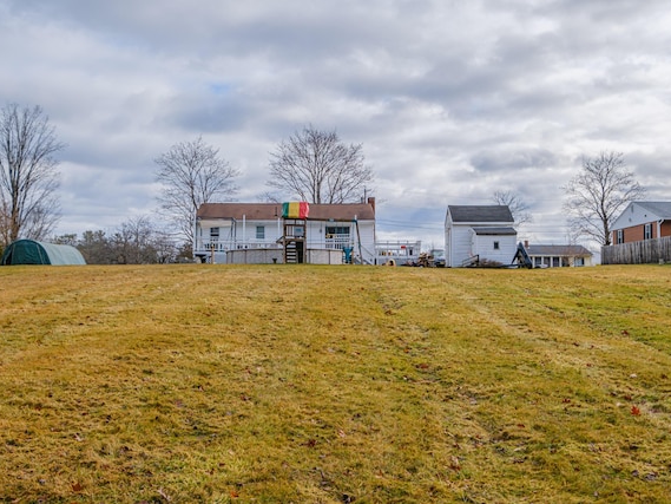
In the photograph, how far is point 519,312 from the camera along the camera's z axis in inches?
407

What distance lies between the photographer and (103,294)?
464 inches

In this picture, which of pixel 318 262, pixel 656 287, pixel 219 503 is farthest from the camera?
pixel 318 262

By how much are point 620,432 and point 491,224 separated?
3015 centimetres

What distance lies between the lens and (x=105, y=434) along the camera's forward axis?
16.4 feet

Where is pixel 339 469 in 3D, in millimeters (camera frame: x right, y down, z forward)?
(30, 1816, 4484)

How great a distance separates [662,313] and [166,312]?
927 cm

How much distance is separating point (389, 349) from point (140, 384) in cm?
338

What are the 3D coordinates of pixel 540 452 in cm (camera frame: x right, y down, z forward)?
(182, 178, 472)

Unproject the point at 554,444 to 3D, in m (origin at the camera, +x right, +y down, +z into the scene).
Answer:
(2.01, 1.76, 4.87)

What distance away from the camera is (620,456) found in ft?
15.2

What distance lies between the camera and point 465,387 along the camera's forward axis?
626cm

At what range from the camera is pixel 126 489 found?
13.7 feet

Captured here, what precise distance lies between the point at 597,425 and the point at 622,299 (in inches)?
294

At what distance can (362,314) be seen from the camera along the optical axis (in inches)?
390

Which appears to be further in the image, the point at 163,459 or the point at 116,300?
the point at 116,300

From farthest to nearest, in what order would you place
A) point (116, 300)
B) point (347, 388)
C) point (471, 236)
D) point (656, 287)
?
point (471, 236)
point (656, 287)
point (116, 300)
point (347, 388)

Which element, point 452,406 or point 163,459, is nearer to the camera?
point 163,459

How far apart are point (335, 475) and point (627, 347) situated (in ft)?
17.8

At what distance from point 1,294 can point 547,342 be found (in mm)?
11263

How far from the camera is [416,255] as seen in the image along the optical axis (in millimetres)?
32173

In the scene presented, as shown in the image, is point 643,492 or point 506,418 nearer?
point 643,492

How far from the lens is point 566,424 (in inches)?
207
